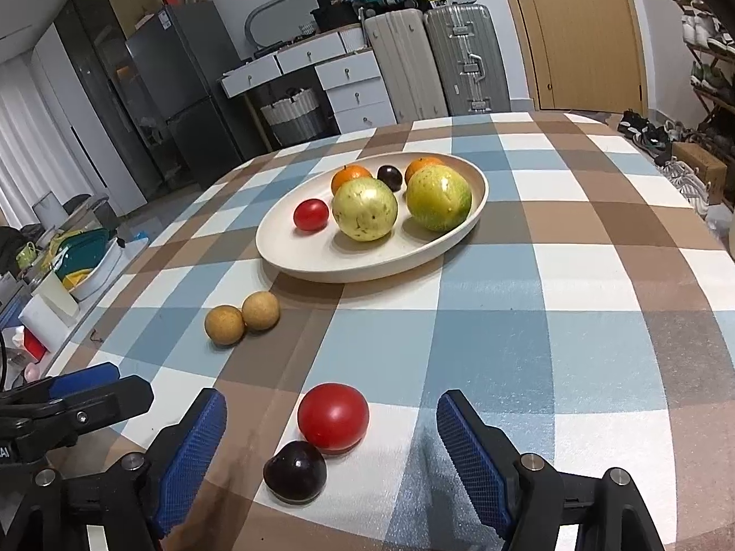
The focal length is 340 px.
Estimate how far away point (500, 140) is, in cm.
39.2
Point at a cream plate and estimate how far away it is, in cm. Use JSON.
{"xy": [328, 257], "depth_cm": 29.5}
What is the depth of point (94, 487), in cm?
6.4
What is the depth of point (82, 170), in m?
3.050
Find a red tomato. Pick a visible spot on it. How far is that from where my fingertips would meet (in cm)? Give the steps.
Where the fingertips would meet: pixel (333, 400), depth ≈ 12.9 cm
Red tomato: pixel (334, 412), depth ≈ 15.2 cm
Ahead = object depth - fingertip depth = 15.2 - 12.9 = 2.3 cm
Right of the fingertips ≈ 0.1 cm
Down from the fingertips ≈ 1.2 cm
Distance = sqrt(ahead^2 + right^2 + down^2) = sqrt(2.3^2 + 0.1^2 + 1.2^2) = 2.6 cm
